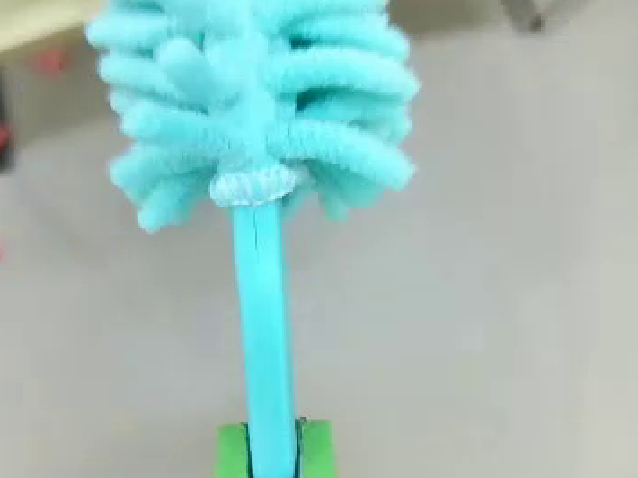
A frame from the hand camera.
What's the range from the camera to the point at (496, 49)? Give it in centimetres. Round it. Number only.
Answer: 47
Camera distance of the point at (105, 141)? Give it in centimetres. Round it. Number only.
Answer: 42
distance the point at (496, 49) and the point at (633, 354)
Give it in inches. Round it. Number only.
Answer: 10
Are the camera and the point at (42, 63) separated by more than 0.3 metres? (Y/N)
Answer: Y
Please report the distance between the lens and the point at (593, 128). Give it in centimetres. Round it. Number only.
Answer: 48
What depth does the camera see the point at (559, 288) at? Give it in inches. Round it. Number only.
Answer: 18
